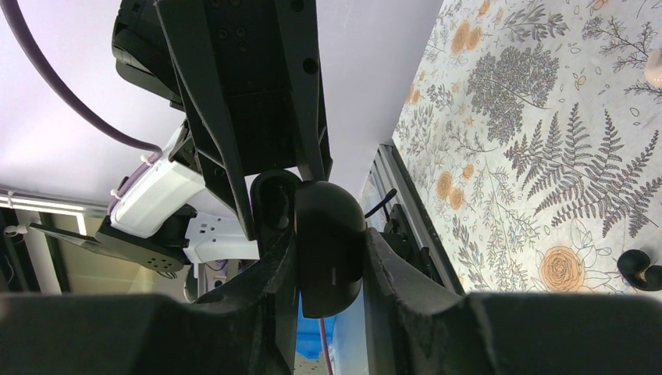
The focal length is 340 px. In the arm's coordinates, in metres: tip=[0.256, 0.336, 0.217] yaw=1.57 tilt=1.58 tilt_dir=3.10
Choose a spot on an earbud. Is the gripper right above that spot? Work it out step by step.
Earbud: pixel (642, 273)
Spot straight below the gripper: (332, 232)
Offset right in the picture ≈ -0.019 m, ignoring height (the point only appears right of the landing spot because of the viewpoint)
Offset up in the picture ≈ 0.017 m, ignoring height (the point only appears below the landing spot because of the viewpoint)
Picture right, in the arm's axes = (cos(yaw), sin(yaw)) = (cos(1.57), sin(1.57)) = (0.001, 1.000)
Picture up, in the arm's axes = (-sin(yaw), cos(yaw)) = (-1.000, 0.001)
Move = offset right * picture right + offset up * picture up = -0.019 * (0.001, 1.000) + 0.017 * (-1.000, 0.001) = (-0.017, -0.019) m
Target = tip + move = (0.256, 0.336) + (-0.017, -0.019) = (0.239, 0.317) m
Distance to move = sqrt((-0.017)^2 + (-0.019)^2) = 0.025 m
Lined up (within 0.02 m)? 0.025 >= 0.02, so no
